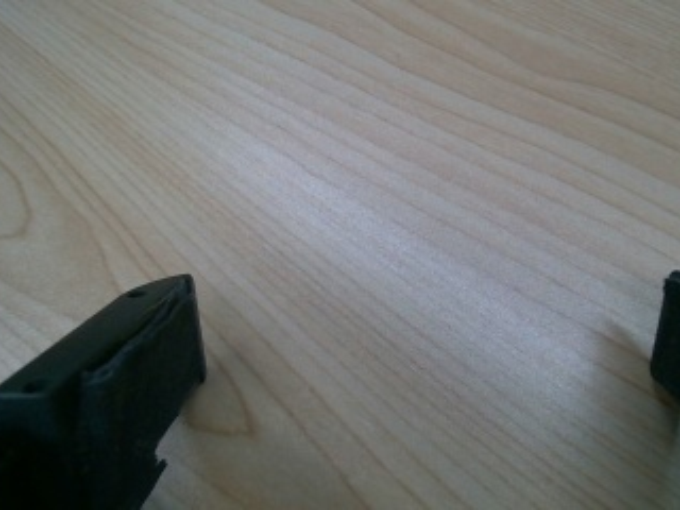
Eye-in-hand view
Question: Tell me the distance from the viewpoint to pixel (477,109). Report lengths in centimeters.
Answer: 12 cm.

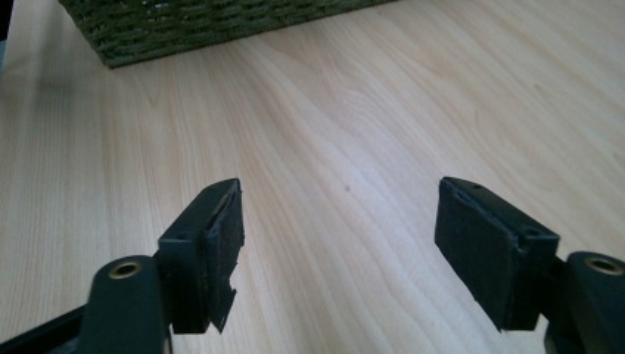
Question: Tell me the distance from the viewpoint to pixel (49,226). Report lengths in centimeters.
Answer: 20 cm.

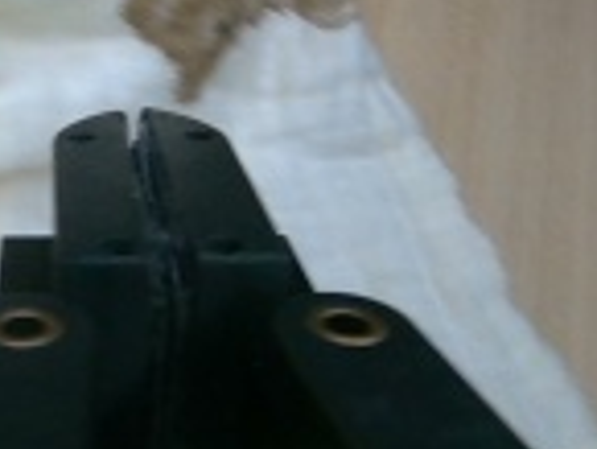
Question: Tell me the distance from the viewpoint to pixel (578,150). Report lengths in centimeters.
Answer: 25 cm.

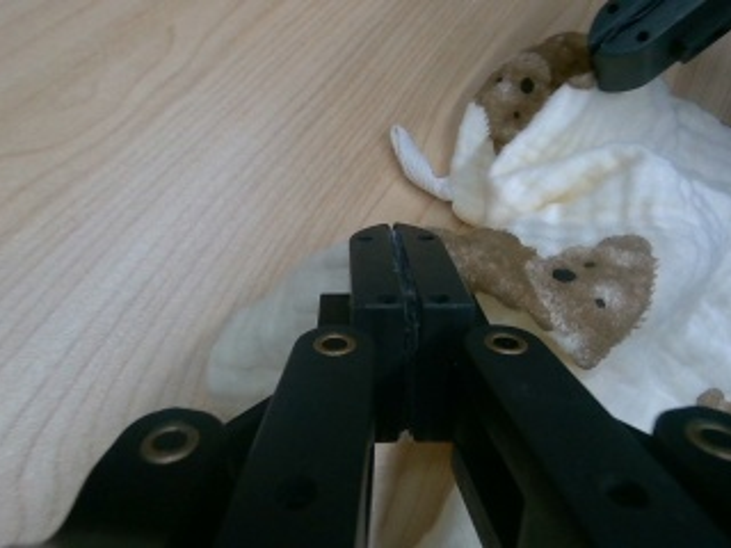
Question: Tell me the distance from the viewpoint to pixel (336,316). Report lengths in centimeters.
Answer: 9 cm.

